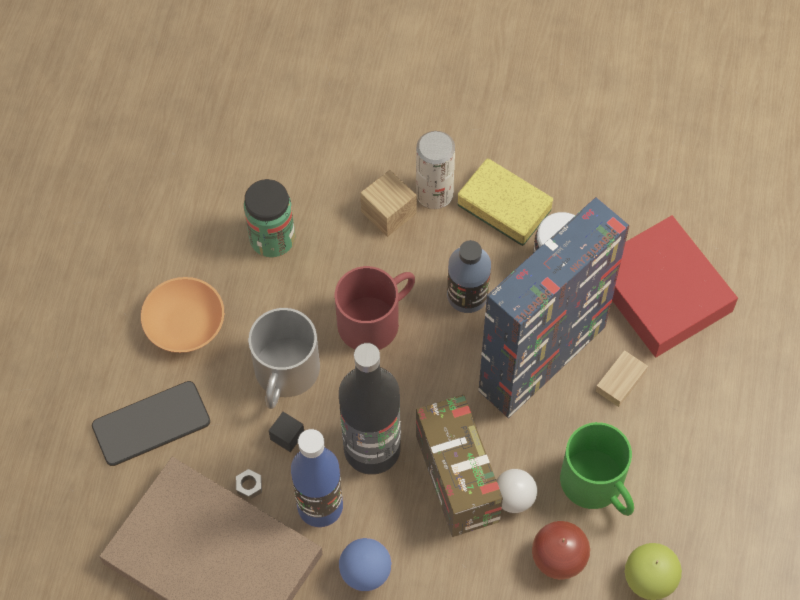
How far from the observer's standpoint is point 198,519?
222.1cm

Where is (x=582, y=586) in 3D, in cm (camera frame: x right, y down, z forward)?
(23.4, 36.8, 221.3)

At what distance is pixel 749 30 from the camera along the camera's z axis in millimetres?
2589

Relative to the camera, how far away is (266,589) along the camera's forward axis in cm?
218.0

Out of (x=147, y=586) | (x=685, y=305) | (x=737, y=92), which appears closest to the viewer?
(x=147, y=586)

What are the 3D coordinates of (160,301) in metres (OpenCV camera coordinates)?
(-0.331, 0.002, 2.380)

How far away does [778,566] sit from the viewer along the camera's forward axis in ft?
7.29

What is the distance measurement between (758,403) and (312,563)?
638 millimetres

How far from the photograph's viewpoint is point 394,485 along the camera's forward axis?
89.54 inches

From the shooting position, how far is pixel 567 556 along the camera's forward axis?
2.16 meters

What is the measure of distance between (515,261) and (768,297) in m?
0.35

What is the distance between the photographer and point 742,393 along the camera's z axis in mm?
2329

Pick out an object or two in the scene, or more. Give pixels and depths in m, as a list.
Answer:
- ball [365,564]: 2.159 m
- bowl [182,314]: 2.382 m

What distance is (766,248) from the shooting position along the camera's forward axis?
7.960 ft

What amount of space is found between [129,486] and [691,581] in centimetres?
74.3

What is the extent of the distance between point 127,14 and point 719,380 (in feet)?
3.41

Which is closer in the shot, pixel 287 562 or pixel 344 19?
pixel 287 562

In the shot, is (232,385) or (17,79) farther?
(17,79)
